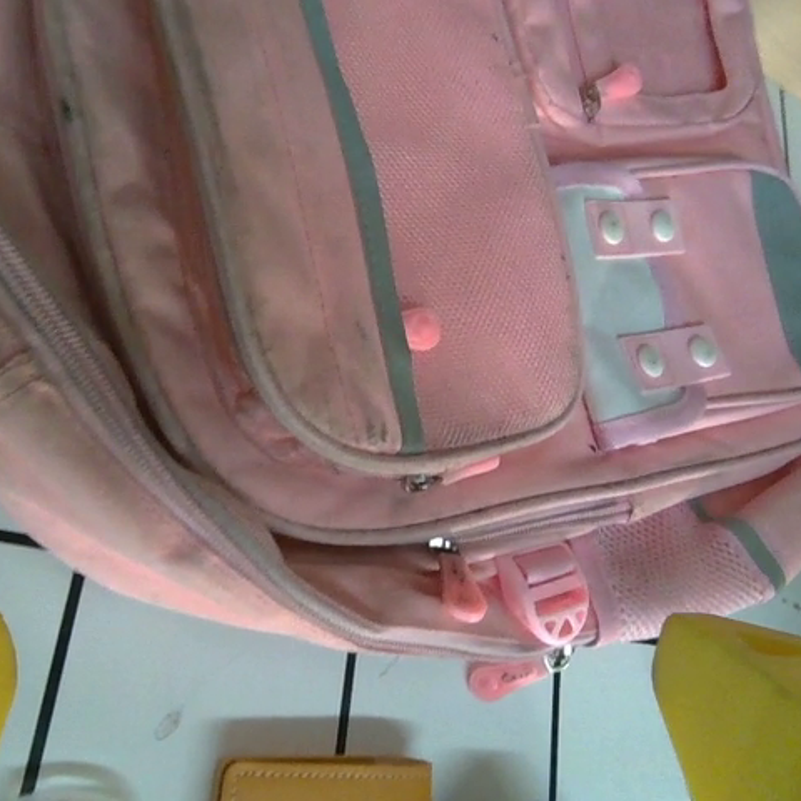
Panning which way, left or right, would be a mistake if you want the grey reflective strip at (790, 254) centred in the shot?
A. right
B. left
B.
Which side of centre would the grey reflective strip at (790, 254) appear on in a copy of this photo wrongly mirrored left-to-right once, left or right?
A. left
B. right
A.
